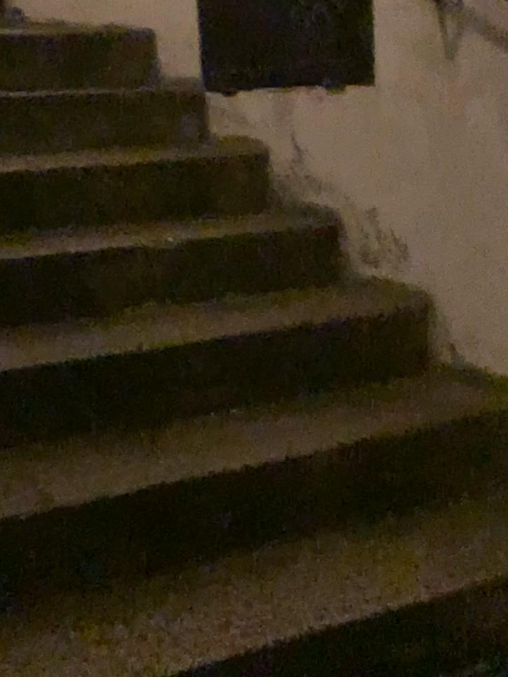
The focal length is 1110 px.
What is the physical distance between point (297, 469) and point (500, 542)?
0.39m

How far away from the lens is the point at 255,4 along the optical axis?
9.51ft

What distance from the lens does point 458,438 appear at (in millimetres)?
2316

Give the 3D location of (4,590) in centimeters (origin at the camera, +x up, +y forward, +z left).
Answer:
(-42, 188, 41)

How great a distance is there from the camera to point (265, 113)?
2946 millimetres

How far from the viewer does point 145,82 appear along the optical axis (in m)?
3.32

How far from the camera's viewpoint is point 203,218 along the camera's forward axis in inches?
112

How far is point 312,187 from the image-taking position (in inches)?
111

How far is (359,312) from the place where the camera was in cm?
252

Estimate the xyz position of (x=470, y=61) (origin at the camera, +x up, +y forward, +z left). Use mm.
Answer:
(578, 2301, -452)

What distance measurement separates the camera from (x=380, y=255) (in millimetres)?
2665

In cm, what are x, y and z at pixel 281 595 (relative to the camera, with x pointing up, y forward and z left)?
(-42, 189, -4)

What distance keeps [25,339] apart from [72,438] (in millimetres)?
266

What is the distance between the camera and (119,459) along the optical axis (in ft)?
6.77
